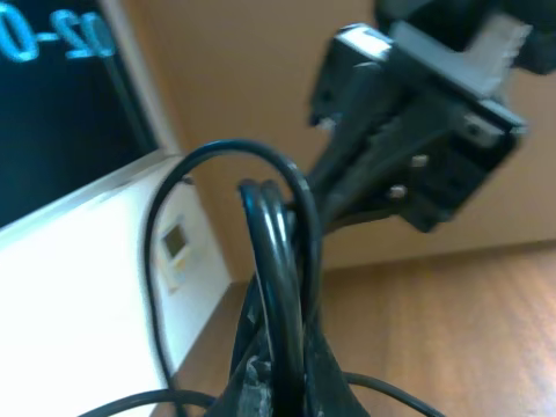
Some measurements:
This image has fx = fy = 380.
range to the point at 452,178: 18.6 cm
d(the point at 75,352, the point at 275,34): 66.8 cm
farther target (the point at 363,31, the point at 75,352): the point at 75,352
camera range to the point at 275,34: 76.5 cm
